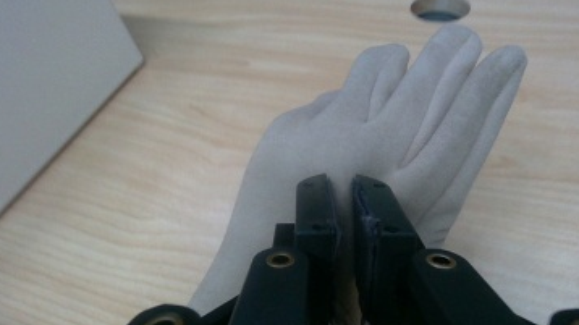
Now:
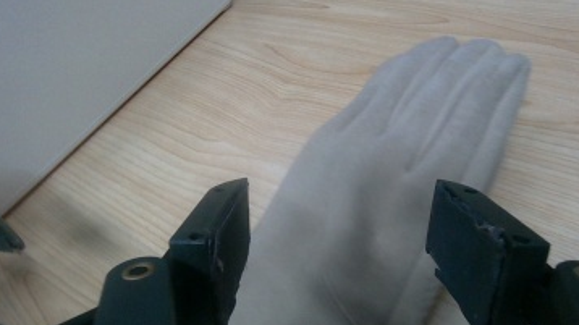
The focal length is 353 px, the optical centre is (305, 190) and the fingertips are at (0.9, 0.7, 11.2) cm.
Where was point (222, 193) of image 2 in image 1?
[213, 319]
